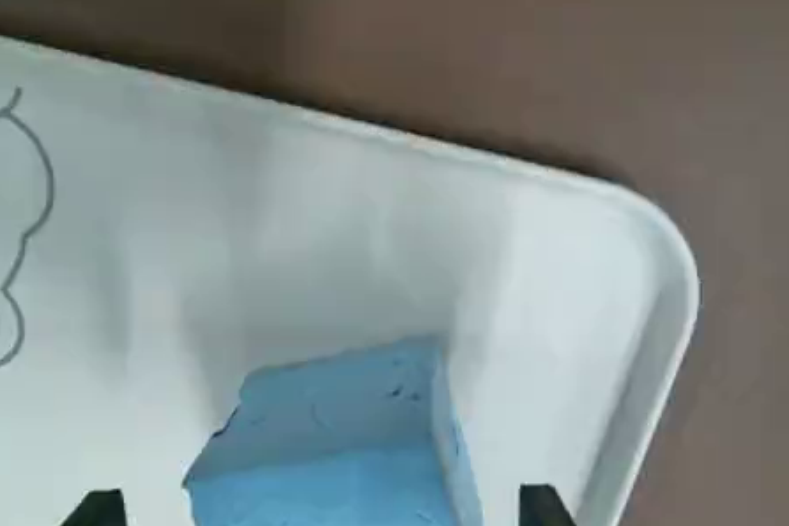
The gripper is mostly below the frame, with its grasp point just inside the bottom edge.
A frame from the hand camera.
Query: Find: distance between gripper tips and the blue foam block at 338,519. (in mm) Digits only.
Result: 13
